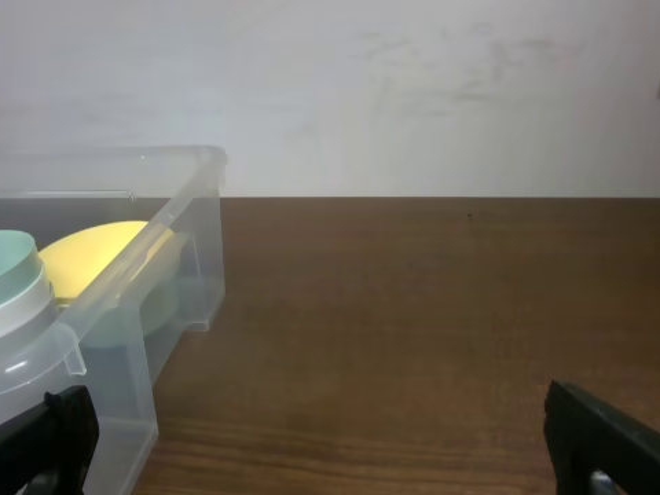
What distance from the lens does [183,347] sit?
36.1 centimetres

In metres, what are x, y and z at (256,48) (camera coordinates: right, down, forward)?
(-0.092, -0.247, 0.548)

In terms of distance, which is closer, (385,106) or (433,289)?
(433,289)

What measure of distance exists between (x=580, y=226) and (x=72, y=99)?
26.57 inches

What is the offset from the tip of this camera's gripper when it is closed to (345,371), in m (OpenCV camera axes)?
(0.016, 0.059, 0.241)

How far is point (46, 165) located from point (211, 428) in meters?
0.288

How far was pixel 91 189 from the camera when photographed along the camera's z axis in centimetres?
40.4

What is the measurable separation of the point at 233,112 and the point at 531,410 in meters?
0.482

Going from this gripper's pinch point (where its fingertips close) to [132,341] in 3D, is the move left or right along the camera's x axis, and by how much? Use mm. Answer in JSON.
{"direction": "left", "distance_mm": 107}

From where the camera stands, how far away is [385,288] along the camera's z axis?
432 millimetres

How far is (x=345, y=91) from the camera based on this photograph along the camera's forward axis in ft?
1.853

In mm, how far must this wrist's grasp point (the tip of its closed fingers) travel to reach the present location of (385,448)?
210

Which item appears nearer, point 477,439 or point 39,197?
point 477,439

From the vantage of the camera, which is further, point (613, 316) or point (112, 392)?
point (613, 316)

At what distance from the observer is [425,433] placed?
28.9cm

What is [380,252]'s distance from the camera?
490 mm

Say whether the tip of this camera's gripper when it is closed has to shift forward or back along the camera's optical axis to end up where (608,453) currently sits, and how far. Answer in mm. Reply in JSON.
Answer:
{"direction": "back", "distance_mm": 22}

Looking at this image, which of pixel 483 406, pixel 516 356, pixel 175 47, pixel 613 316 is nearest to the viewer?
pixel 483 406

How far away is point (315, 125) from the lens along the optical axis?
58.7 centimetres

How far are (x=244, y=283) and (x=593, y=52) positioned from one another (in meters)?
0.477

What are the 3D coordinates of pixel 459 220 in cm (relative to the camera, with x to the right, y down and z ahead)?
(15.8, -3.3, 55.4)

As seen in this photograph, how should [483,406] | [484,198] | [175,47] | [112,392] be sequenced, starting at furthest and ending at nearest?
[484,198] > [175,47] > [483,406] > [112,392]

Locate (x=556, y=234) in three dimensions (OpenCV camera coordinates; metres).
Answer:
(0.258, -0.015, 0.521)

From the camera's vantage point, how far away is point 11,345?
240mm

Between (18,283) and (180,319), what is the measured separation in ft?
0.454

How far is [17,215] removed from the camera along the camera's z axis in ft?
1.389

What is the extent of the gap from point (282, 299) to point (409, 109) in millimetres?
306
